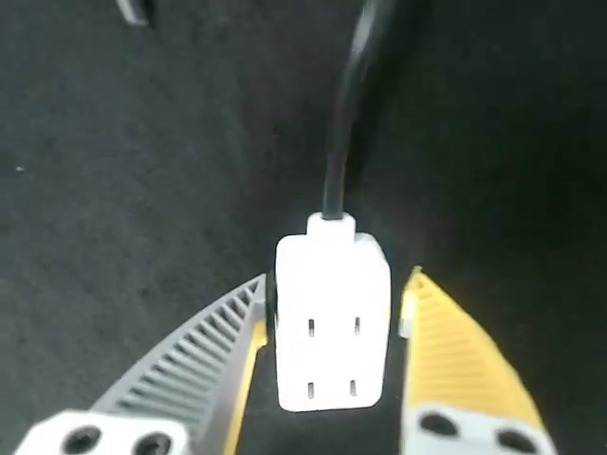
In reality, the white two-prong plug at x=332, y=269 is 3.0 cm wide.
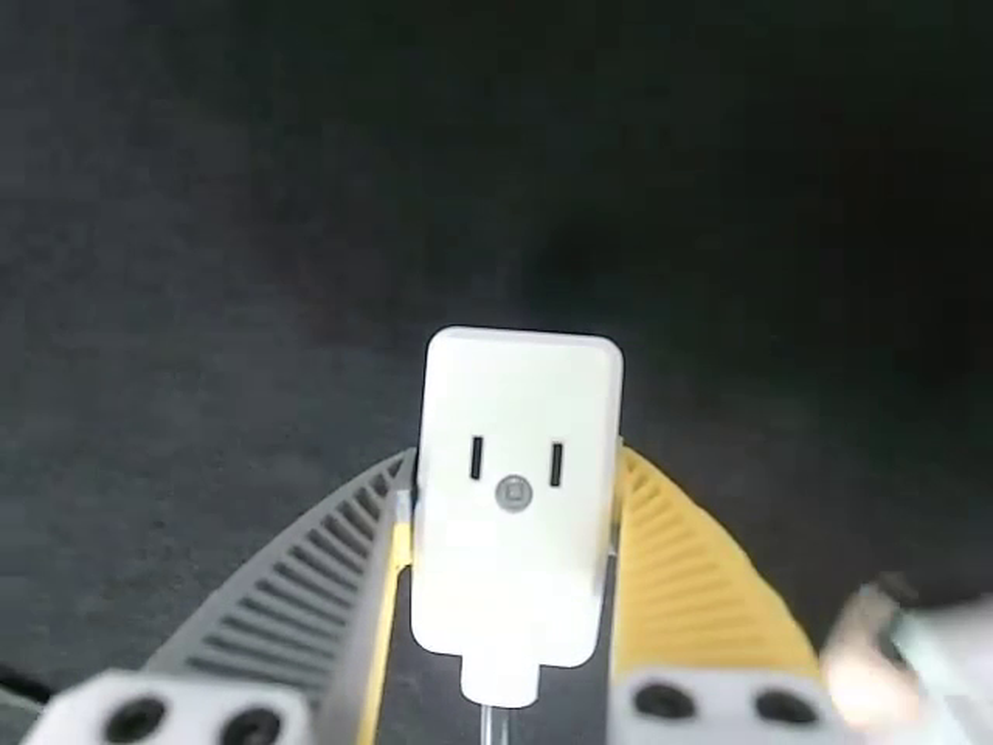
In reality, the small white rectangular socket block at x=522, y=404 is 3.2 cm wide.
